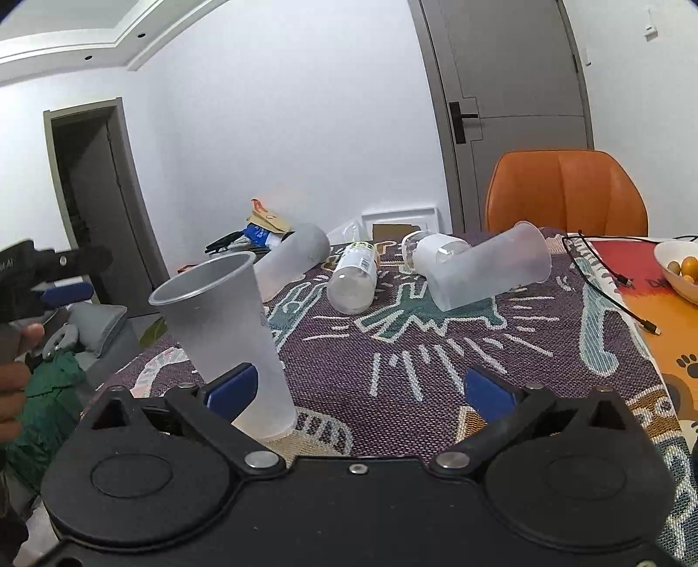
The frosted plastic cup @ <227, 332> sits 200mm from the camera.
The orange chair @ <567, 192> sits 717mm from the camera.
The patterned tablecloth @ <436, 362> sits 303mm from the camera.
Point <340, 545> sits 37mm from the camera.
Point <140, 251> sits 2409mm from the camera.
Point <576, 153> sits 707mm from the camera.
